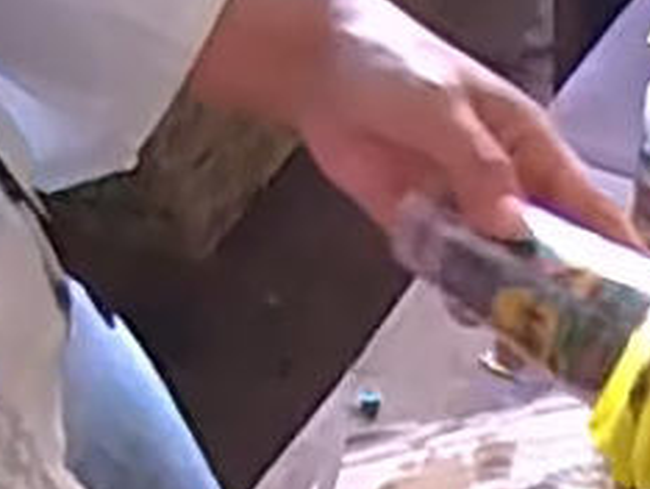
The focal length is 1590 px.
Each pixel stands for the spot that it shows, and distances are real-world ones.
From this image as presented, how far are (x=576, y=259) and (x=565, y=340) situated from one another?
0.026 metres

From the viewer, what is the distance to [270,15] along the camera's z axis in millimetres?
597

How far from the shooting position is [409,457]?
62.5 centimetres

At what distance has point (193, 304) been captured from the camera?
1.801 metres

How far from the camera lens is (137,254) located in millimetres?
1777

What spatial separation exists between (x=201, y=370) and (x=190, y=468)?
1.070 meters

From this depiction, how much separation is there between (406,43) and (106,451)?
23.4cm

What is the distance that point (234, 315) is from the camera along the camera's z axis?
5.926 ft

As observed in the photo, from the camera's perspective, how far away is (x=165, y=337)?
1.795 meters

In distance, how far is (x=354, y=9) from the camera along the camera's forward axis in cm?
59.0

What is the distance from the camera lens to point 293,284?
180.4 cm

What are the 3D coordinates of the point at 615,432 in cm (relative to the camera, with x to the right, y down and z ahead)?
(8.8, 5.7, 47.5)

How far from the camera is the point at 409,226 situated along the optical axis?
555mm

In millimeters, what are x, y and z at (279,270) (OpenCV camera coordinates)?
(-51, 30, 1804)

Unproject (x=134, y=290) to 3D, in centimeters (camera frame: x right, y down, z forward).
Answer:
(-21.0, 5.1, 177.6)
